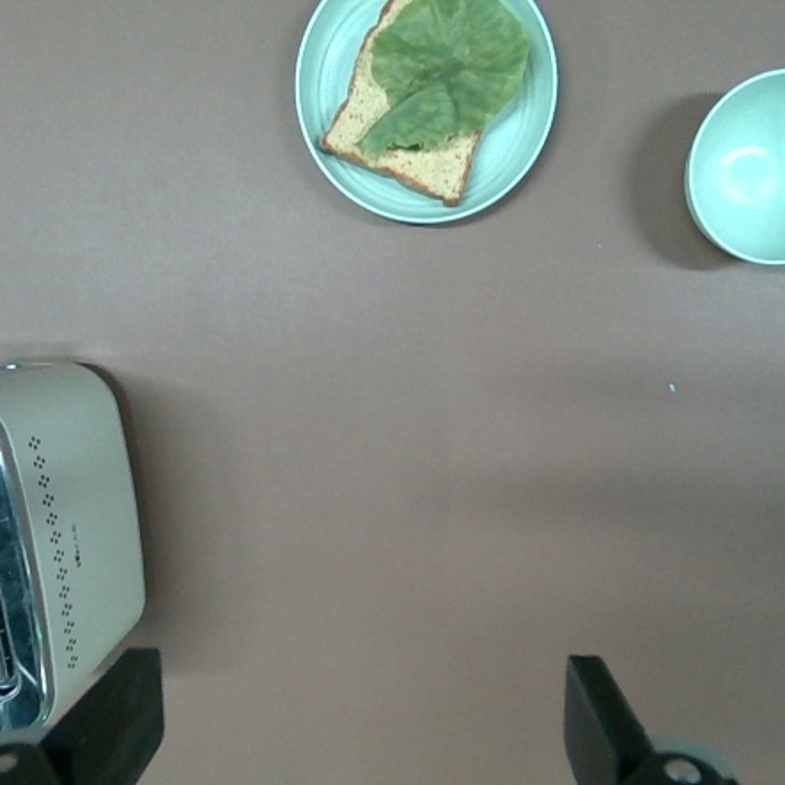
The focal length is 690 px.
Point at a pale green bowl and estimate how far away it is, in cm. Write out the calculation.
Pixel: (782, 169)
Edge pixels: (782, 69), (782, 263)
Apparent span = 263 - 69 = 194 px
Actual span: about 13.6 cm
Distance from the camera = focal length * actual span / apparent span = 690 * 13.6 / 194 = 48.4 cm
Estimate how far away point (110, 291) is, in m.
0.58
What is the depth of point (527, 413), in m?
0.58
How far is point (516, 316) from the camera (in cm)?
57.0
